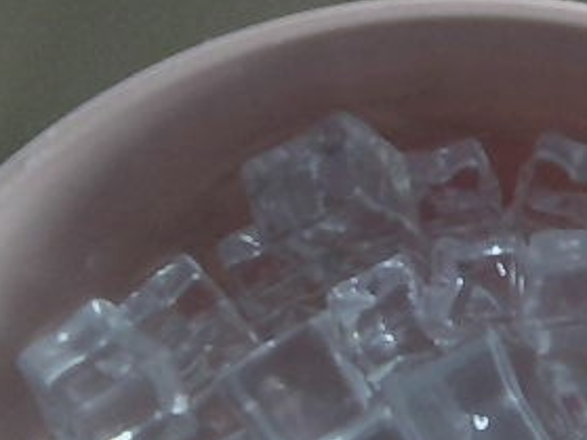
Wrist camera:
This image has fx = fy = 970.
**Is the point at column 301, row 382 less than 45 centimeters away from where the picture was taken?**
yep

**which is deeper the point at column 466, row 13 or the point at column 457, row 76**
point at column 457, row 76

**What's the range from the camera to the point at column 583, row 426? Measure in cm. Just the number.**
17.0

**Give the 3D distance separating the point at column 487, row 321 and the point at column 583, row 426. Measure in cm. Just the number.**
2.6

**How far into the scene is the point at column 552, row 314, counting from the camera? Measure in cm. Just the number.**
17.3

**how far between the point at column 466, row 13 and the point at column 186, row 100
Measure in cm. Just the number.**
4.4

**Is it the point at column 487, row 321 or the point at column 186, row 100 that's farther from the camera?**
point at column 487, row 321

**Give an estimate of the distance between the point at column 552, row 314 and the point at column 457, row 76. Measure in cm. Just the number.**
4.8

